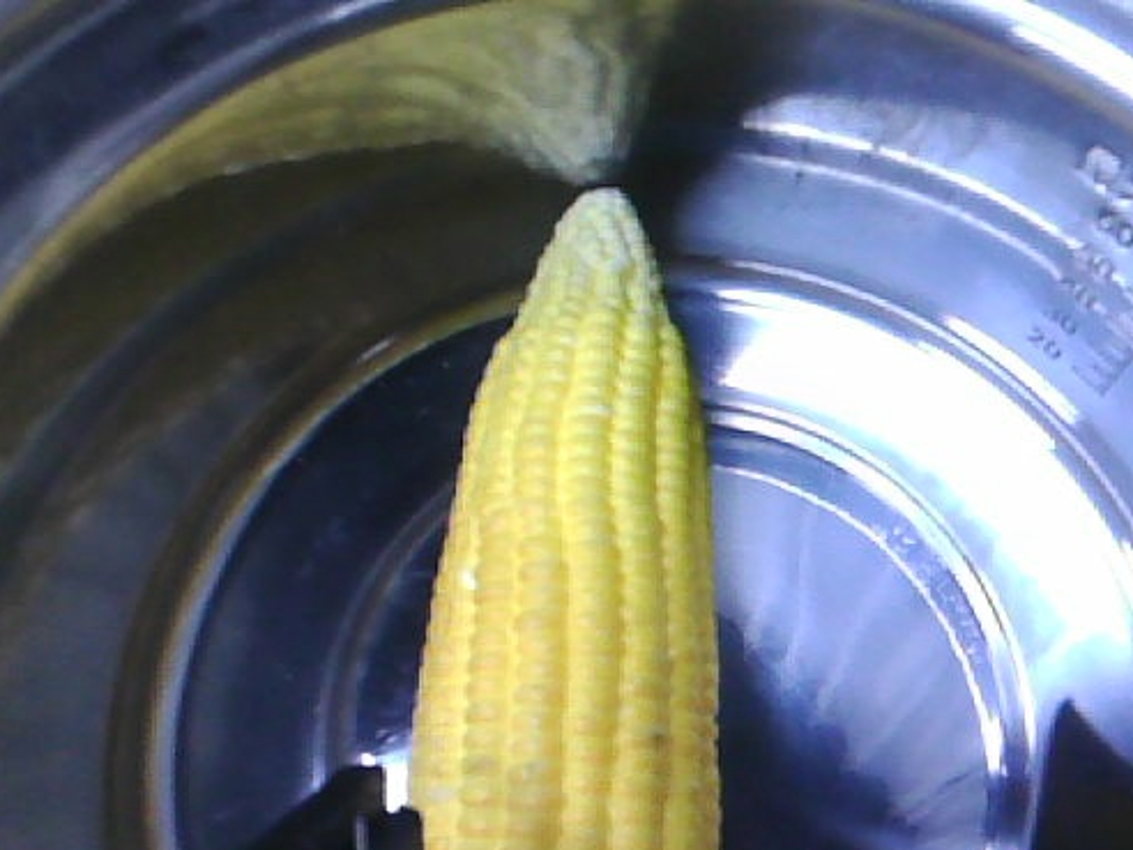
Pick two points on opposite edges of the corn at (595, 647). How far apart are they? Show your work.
Actual size ~ 4.5 cm
Opposite edges: (427, 647), (715, 647)
Size in pixels = 715 - 427 = 288 px
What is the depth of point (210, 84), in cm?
16.2
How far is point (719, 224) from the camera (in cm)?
21.8
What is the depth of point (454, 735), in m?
0.16
